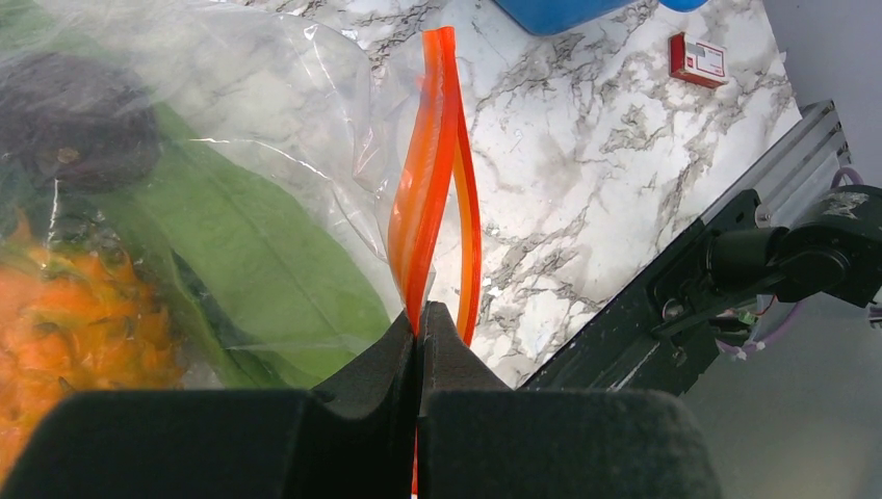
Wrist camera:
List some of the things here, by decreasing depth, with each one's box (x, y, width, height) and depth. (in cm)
1. small red box: [669, 32, 58, 56], 42.9 cm
2. dark purple round fruit: [0, 53, 160, 139], 21.4 cm
3. orange spiky fruit: [0, 212, 182, 268], 18.2 cm

